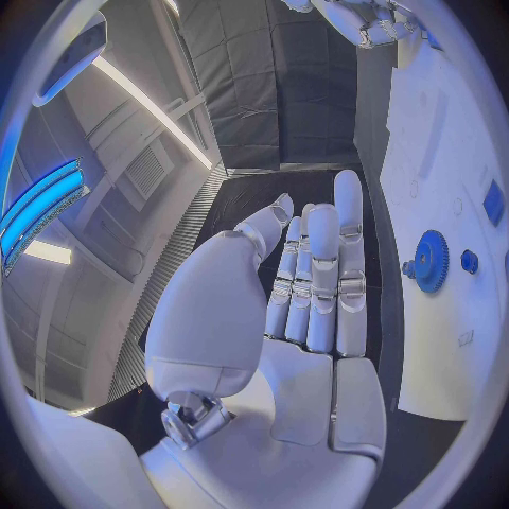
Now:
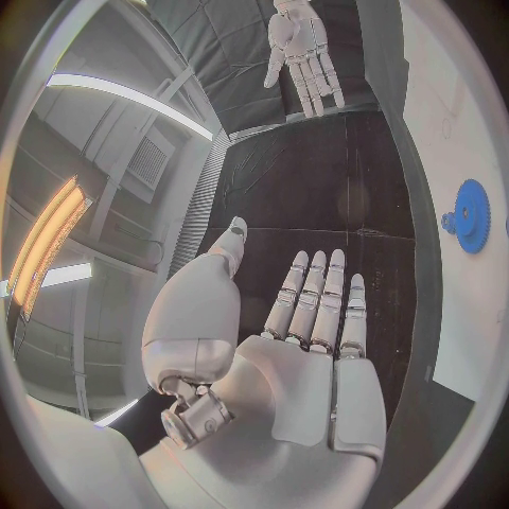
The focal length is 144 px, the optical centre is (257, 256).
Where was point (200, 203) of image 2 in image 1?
[189, 225]
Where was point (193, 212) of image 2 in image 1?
[180, 233]
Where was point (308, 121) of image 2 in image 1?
[298, 172]
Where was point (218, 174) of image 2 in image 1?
[211, 203]
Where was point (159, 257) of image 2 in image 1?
[139, 268]
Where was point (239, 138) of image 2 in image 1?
[235, 174]
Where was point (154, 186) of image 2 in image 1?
[147, 196]
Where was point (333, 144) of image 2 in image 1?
[319, 197]
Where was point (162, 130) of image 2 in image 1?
[165, 146]
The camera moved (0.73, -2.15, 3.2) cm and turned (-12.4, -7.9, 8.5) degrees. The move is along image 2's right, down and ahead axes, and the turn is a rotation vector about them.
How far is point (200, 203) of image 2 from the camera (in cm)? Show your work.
Same point in image 1: (189, 225)
Lens distortion: too large to triangulate
Depth ≈ 122.2 cm
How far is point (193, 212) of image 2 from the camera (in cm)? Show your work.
Same point in image 1: (180, 233)
Lens distortion: too large to triangulate
Depth ≈ 126.2 cm
